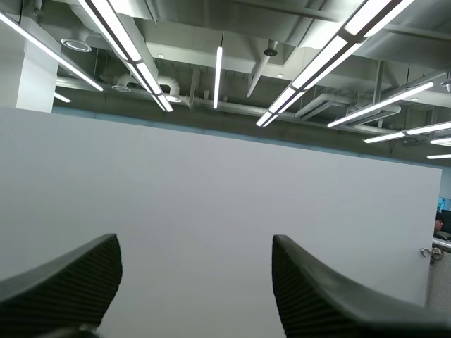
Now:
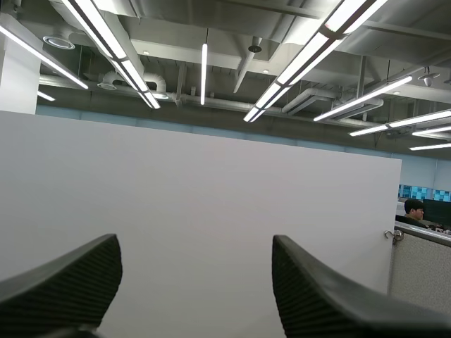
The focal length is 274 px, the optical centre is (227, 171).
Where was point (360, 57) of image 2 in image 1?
[377, 62]
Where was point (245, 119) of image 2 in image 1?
[258, 123]
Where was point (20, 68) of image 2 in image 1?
[38, 70]
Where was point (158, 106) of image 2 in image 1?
[171, 109]
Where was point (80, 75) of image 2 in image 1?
[96, 78]
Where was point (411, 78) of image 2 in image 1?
[432, 84]
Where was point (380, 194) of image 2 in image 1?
[416, 207]
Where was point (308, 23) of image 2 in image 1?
[326, 26]
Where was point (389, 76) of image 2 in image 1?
[408, 82]
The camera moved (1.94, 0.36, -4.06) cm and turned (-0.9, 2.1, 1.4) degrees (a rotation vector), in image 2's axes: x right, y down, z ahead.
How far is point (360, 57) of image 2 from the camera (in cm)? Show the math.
Match in image 1: (377, 62)
Lens distortion: small
With the camera's turn undone = (377, 62) rotated by (0.9, -2.1, -1.4) degrees = (362, 56)
Parallax in x = 362 - 360 = 2 px, too small to triangulate
Depth ≈ 380.8 cm
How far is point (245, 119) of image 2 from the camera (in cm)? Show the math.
Match in image 1: (258, 123)
Lens distortion: small
With the camera's turn undone = (258, 123) rotated by (0.9, -2.1, -1.4) degrees = (247, 118)
Parallax in x = 247 - 245 = 2 px, too small to triangulate
Depth ≈ 472.4 cm
